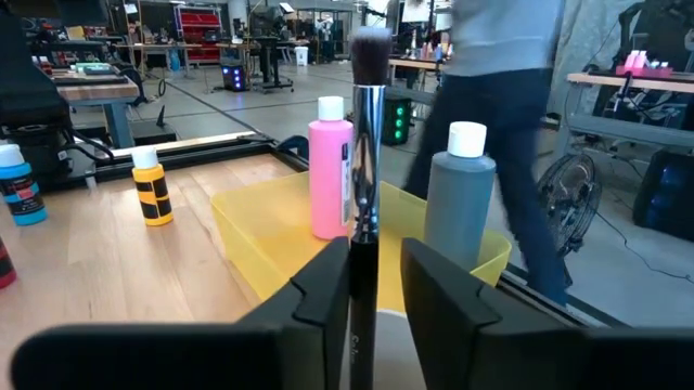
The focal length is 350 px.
Right or left: which way would the small yellow paint bottle located at (148, 171) need to move to be horizontally centred in the frame? Answer in JSON.
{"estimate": "right"}
Is the paintbrush situated within 40mm of the tips of the gripper's fingers, straight-line? Answer in JSON.
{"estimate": false}
In the picture, would the yellow tray located at (261, 211) be moved right or left to get to the grey bottle located at (461, 180)? Answer in JSON.
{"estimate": "right"}
If someone slid the grey bottle located at (461, 180) over to the paintbrush, would it travel up or down in the frame? Answer in JSON.
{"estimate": "up"}
If the robot picked up the pink bottle located at (331, 130), which horizontal direction would it need to carry it to reach the small yellow paint bottle located at (148, 171)? Answer in JSON.
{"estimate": "left"}
Image-space vertical direction needed to move the paintbrush onto the yellow tray located at (261, 211): up or down? Answer in JSON.
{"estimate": "down"}
Would a robot that picked up the grey bottle located at (461, 180) and carried it to the paintbrush need to move it farther from the camera or closer to the camera? Answer in JSON.
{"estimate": "closer"}
